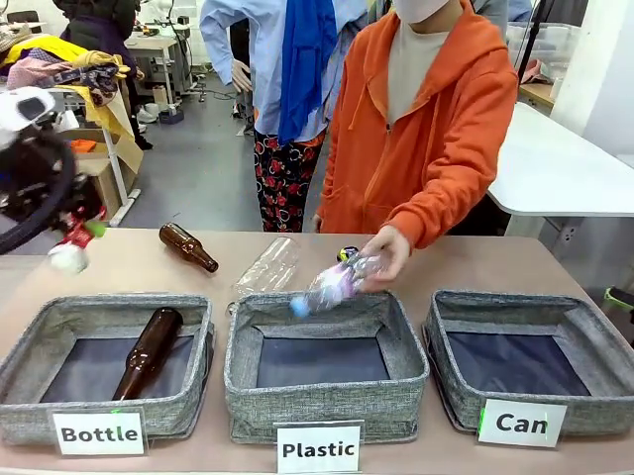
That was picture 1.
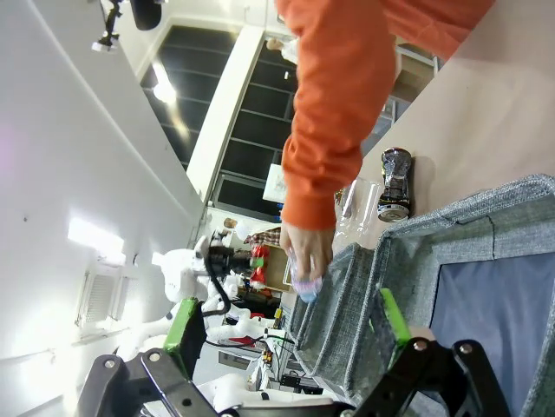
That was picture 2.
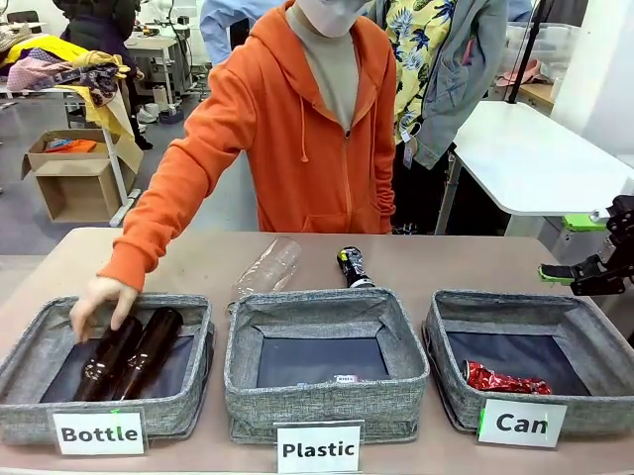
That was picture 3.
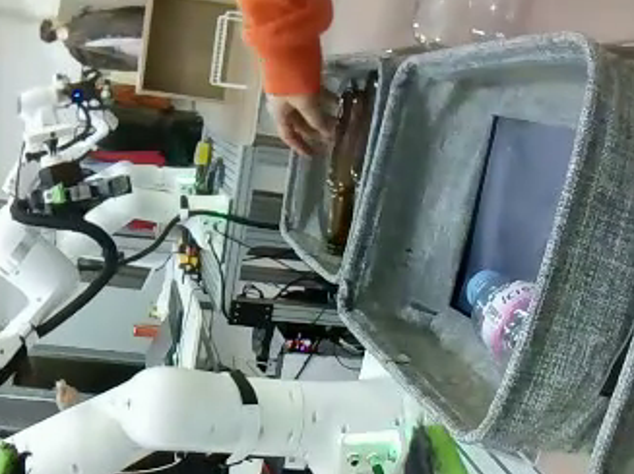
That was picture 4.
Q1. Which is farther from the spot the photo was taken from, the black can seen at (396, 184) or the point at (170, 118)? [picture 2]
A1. point at (170, 118)

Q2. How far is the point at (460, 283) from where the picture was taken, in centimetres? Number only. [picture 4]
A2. 59.1

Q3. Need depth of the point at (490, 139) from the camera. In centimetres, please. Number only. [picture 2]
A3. 30.7

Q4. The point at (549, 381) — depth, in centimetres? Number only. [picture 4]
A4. 33.3

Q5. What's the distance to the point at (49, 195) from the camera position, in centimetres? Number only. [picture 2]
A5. 182.2

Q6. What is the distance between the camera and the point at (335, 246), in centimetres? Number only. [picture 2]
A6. 99.7

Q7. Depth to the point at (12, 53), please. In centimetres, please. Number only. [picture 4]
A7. 452.8

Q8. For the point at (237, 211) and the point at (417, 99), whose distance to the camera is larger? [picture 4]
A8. point at (237, 211)

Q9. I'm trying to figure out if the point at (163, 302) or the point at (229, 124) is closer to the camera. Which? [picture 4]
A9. point at (229, 124)

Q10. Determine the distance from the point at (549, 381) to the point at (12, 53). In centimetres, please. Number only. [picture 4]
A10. 495.0

